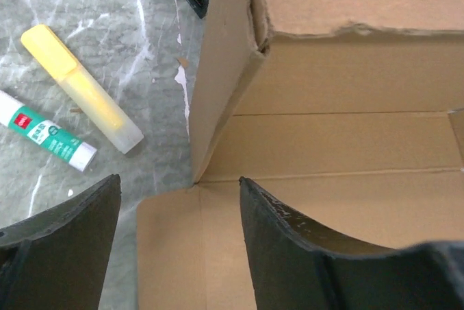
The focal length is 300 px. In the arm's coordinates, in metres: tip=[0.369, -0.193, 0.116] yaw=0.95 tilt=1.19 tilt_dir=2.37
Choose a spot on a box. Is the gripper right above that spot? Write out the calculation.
Box: pixel (332, 156)
Spot straight below the gripper: (142, 199)
Gap right in the image ~ 0.160 m
Gap up in the image ~ 0.043 m
Image right, in the arm's axes = (cos(yaw), sin(yaw)) = (cos(0.95), sin(0.95)) = (0.582, 0.813)
Image up, in the arm's axes = (-sin(yaw), cos(yaw)) = (-0.813, 0.582)
Move = gap right * image right + gap up * image up = 0.160 * (0.582, 0.813) + 0.043 * (-0.813, 0.582) = (0.058, 0.155) m
Target = tip + move = (0.369, -0.193) + (0.058, 0.155) = (0.427, -0.038) m
Distance to move = sqrt(0.058**2 + 0.155**2) = 0.165 m
Lined up (within 0.02 m)? 0.165 >= 0.02, so no
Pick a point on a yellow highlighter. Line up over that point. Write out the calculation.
Yellow highlighter: pixel (44, 46)
Spot straight below the gripper: (142, 199)
Gap right in the image ~ -0.085 m
Gap up in the image ~ 0.107 m
Image right, in the arm's axes = (cos(yaw), sin(yaw)) = (cos(0.95), sin(0.95)) = (0.582, 0.813)
Image up, in the arm's axes = (-sin(yaw), cos(yaw)) = (-0.813, 0.582)
Move = gap right * image right + gap up * image up = -0.085 * (0.582, 0.813) + 0.107 * (-0.813, 0.582) = (-0.136, -0.007) m
Target = tip + move = (0.369, -0.193) + (-0.136, -0.007) = (0.233, -0.200) m
Distance to move = sqrt((-0.136)**2 + (-0.007)**2) = 0.136 m
Lined up already (within 0.02 m)? 0.136 >= 0.02, so no
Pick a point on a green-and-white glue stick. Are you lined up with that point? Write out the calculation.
Green-and-white glue stick: pixel (0, 105)
Spot straight below the gripper: (142, 199)
Gap right in the image ~ -0.105 m
Gap up in the image ~ 0.055 m
Image right, in the arm's axes = (cos(yaw), sin(yaw)) = (cos(0.95), sin(0.95)) = (0.582, 0.813)
Image up, in the arm's axes = (-sin(yaw), cos(yaw)) = (-0.813, 0.582)
Move = gap right * image right + gap up * image up = -0.105 * (0.582, 0.813) + 0.055 * (-0.813, 0.582) = (-0.106, -0.053) m
Target = tip + move = (0.369, -0.193) + (-0.106, -0.053) = (0.263, -0.246) m
Distance to move = sqrt((-0.106)**2 + (-0.053)**2) = 0.119 m
Lined up (within 0.02 m)? 0.119 >= 0.02, so no
